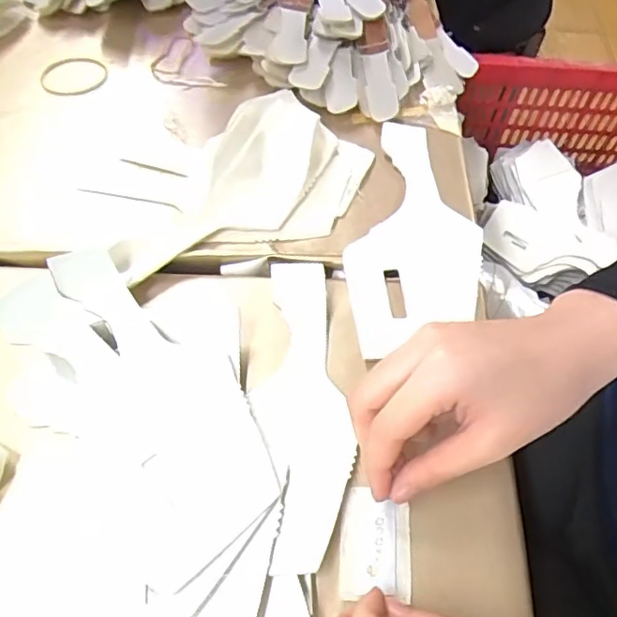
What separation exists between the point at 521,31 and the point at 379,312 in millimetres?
823

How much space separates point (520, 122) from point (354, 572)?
719 mm

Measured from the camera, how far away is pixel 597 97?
76.7 cm

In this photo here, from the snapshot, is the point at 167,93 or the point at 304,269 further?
the point at 167,93

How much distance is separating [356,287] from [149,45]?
285 mm

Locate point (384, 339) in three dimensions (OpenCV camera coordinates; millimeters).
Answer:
(47, 19, 346)

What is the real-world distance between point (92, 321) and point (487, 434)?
21.6cm

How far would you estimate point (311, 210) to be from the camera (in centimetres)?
38.4

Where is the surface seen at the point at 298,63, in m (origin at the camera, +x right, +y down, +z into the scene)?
(-0.007, -0.178, 0.411)

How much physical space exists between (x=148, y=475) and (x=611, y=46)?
1877mm

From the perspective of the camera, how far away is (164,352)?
1.054ft

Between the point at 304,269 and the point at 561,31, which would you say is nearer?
the point at 304,269

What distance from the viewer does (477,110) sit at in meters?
0.795

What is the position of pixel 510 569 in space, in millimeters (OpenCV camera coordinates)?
(104, 134, 290)

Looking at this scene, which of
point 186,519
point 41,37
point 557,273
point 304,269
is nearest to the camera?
point 186,519

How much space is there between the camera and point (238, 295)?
0.361 meters

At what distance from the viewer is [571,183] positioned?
2.646 feet

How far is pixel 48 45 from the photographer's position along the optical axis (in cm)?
47.2

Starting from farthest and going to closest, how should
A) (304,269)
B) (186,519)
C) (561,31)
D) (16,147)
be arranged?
1. (561,31)
2. (16,147)
3. (304,269)
4. (186,519)

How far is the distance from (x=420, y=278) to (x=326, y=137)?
0.124 m

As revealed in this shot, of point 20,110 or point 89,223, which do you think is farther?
point 20,110

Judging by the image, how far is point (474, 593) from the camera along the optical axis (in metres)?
0.285

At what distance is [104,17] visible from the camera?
0.479 meters
